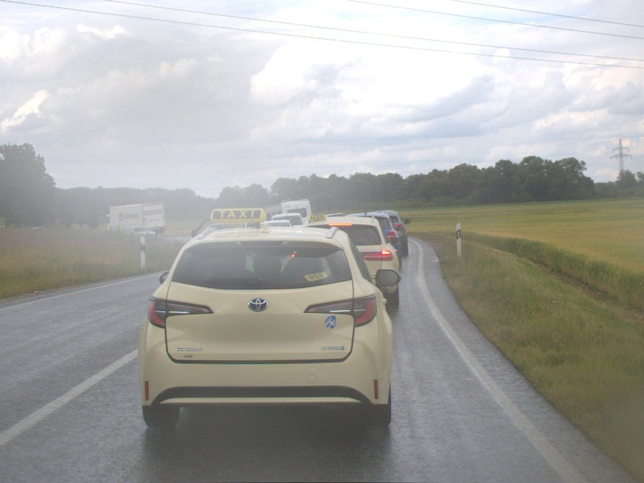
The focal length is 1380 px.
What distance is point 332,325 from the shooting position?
8741 millimetres

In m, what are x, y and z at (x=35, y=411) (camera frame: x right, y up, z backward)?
(-2.29, -1.35, -11.01)

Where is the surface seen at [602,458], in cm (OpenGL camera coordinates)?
(179, -138, -885)

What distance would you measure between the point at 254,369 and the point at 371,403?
30.7 inches

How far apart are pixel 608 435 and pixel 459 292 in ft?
53.2

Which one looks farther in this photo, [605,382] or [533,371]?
[533,371]

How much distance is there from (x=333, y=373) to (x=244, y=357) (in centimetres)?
57

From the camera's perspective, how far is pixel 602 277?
118 feet

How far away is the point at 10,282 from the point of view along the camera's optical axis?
31.9 meters

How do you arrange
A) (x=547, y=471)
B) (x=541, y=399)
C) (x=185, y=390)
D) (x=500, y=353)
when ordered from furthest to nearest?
(x=500, y=353), (x=541, y=399), (x=185, y=390), (x=547, y=471)

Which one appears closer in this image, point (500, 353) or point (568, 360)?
point (568, 360)

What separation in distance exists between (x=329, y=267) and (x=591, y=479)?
2331 millimetres

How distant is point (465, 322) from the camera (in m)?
19.3

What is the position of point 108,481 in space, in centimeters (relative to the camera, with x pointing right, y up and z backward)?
(-124, -139, -804)

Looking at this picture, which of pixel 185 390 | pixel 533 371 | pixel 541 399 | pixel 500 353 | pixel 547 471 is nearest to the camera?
pixel 547 471

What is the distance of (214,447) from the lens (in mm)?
9200

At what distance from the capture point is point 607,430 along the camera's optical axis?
982cm

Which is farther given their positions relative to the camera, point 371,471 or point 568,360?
point 568,360

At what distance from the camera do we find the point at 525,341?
16593mm

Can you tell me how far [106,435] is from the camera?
31.8ft

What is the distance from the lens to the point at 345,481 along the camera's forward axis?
26.8 ft

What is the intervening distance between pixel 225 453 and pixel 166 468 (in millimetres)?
529

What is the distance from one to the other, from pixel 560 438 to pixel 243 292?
2500 mm
